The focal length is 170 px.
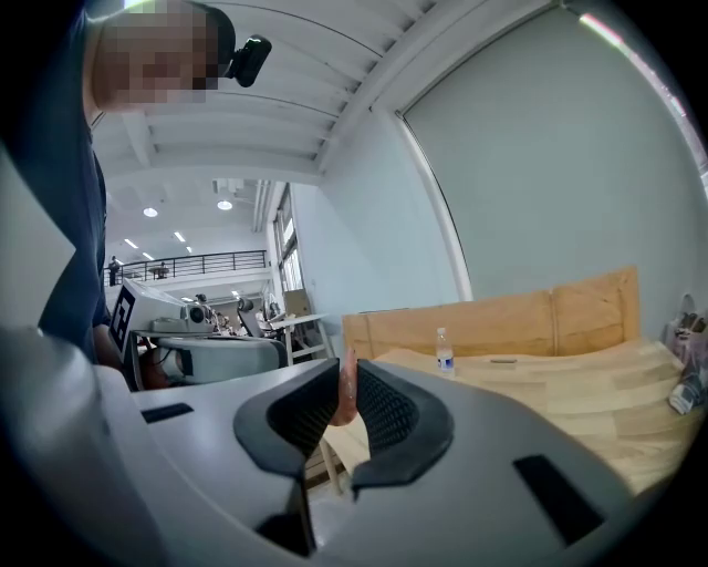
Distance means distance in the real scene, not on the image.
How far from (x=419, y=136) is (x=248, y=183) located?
19.471 feet

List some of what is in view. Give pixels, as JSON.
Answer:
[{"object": "pink shrimp", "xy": [345, 391]}]

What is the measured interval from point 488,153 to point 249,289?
7509mm

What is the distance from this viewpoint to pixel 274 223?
20.649 feet

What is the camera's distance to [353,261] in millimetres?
1634

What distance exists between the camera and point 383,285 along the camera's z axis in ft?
4.300

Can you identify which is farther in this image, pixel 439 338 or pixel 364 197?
pixel 364 197

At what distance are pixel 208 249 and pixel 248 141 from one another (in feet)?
19.738

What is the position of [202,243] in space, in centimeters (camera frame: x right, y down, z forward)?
(-587.4, -145.3, 521.2)

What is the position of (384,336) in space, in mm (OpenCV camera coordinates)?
(253, 442, 1265)

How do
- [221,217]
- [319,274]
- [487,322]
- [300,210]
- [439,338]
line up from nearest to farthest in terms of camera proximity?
[439,338] → [487,322] → [319,274] → [300,210] → [221,217]

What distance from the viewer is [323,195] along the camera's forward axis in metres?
2.062

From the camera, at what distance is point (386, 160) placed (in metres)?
1.122

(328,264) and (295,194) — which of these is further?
(295,194)

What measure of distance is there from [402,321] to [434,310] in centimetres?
27.0

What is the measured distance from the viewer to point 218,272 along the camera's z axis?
18.077 ft

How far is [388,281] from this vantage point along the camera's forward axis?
4.122 feet

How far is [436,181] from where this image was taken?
39.24 inches
